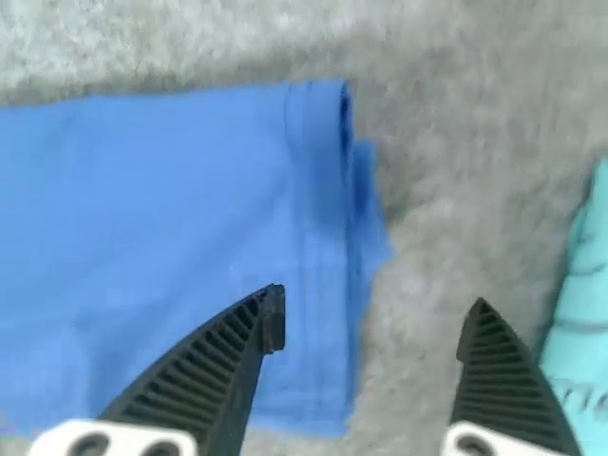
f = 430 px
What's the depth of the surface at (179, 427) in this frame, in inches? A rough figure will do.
3 inches
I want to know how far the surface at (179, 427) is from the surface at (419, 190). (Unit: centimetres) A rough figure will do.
14 centimetres
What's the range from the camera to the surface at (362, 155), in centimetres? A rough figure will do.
18 centimetres
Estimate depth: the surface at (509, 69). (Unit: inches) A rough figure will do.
7 inches
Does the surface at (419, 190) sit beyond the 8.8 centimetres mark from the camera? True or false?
True
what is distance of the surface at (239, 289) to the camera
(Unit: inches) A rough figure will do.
8 inches
